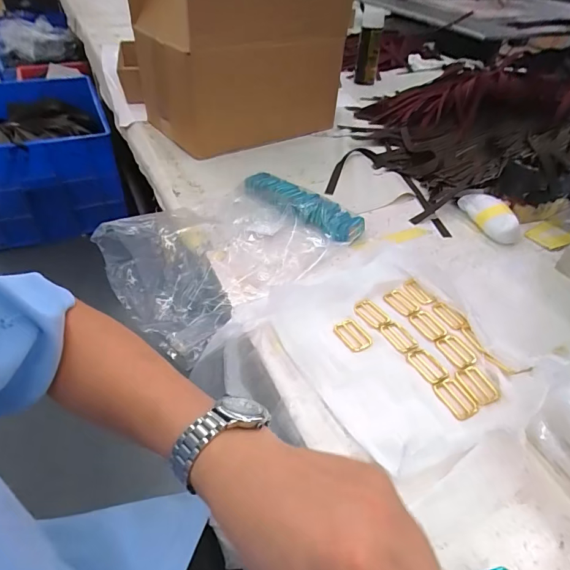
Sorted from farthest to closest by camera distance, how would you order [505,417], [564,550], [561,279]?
1. [561,279]
2. [505,417]
3. [564,550]

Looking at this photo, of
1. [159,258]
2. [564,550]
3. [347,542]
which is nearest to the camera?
[347,542]

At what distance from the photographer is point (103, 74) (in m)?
1.337

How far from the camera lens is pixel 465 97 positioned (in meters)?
0.889

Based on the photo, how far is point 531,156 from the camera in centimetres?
67.4

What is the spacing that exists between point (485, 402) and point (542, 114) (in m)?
0.701

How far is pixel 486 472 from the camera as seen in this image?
0.361 m

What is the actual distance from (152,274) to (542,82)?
93.7 centimetres

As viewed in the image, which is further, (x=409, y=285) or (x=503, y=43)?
(x=503, y=43)

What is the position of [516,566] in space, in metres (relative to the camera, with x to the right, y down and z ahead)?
(0.184, 0.223, 0.320)

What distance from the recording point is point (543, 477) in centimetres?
36.4

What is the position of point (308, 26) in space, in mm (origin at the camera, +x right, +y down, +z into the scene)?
(41, -451, 705)

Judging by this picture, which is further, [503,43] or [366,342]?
[503,43]

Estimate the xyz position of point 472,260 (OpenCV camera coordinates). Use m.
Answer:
(0.287, -0.037, 0.616)

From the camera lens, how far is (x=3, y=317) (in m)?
0.286

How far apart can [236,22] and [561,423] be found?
0.623 m

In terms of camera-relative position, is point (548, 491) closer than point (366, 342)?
Yes

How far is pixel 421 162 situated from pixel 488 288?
14.54 inches

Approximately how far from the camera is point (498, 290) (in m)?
0.574

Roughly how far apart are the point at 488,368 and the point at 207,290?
0.355 m

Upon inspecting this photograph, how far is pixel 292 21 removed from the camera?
0.657m

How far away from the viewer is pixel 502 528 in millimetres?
338

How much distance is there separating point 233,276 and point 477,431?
34.0 centimetres
